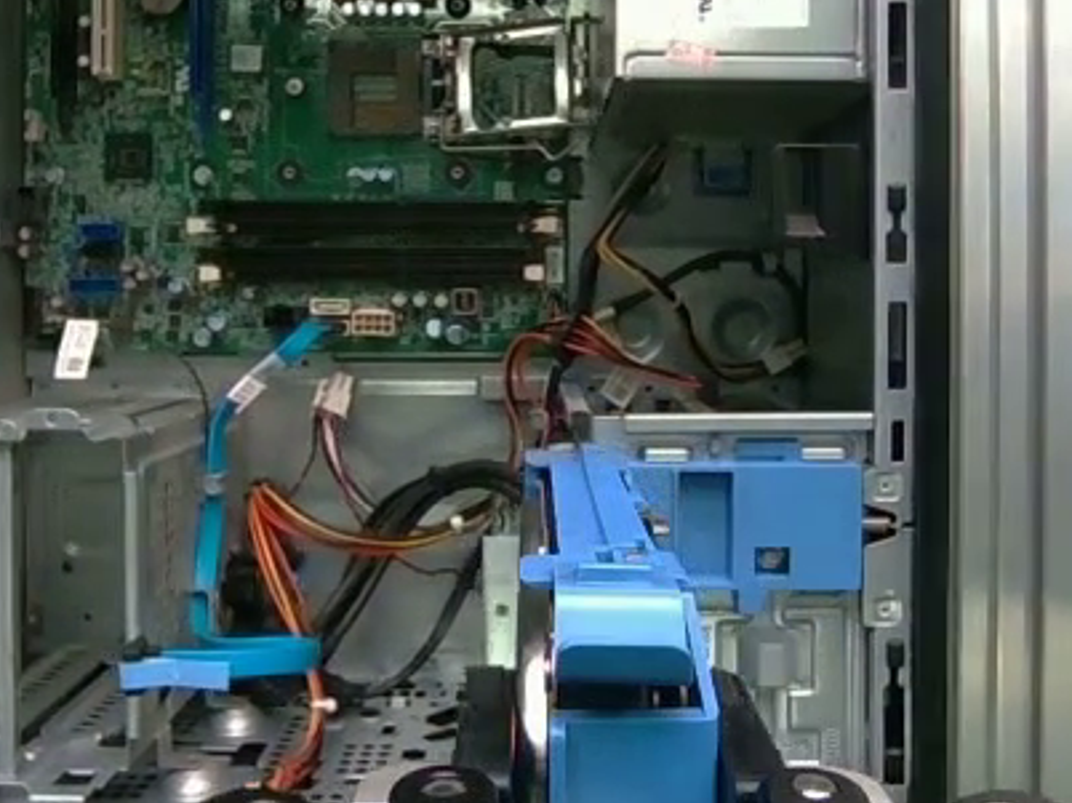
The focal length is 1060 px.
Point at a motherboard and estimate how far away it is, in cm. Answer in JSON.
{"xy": [302, 84], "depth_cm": 46.8}
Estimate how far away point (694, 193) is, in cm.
48.2
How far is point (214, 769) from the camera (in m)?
0.378
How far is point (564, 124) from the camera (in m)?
0.449
